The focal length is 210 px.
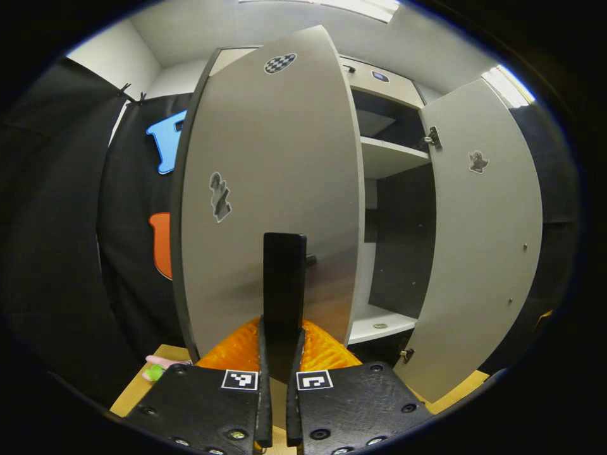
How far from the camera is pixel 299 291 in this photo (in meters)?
0.118

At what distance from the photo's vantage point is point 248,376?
0.198 feet

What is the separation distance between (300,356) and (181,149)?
0.863 ft

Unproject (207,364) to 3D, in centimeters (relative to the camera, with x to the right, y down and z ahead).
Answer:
(-4.5, 7.8, 7.0)

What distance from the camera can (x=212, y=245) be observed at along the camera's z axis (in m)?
0.186

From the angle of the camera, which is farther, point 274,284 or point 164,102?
point 164,102

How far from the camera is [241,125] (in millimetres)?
175

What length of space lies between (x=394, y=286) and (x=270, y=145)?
0.470 meters

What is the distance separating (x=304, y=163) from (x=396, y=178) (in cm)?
40.7

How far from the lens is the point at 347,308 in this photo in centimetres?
13.7

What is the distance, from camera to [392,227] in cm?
49.4

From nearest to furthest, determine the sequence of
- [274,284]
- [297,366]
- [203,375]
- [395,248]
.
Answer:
[203,375] → [297,366] → [274,284] → [395,248]

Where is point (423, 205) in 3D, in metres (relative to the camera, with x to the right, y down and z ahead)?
(0.260, -0.055, 0.380)

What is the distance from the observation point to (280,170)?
0.162 m

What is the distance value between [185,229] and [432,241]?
0.423 metres

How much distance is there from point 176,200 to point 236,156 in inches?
3.68

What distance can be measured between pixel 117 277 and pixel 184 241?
0.686 meters

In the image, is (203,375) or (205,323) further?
(205,323)

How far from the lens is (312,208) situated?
0.502 ft

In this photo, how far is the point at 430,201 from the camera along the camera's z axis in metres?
0.357

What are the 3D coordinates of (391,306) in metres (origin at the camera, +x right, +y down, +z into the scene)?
(0.236, 0.229, 0.457)

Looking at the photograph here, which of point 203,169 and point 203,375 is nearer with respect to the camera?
point 203,375

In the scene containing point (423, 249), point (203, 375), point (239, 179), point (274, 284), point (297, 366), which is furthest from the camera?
point (423, 249)
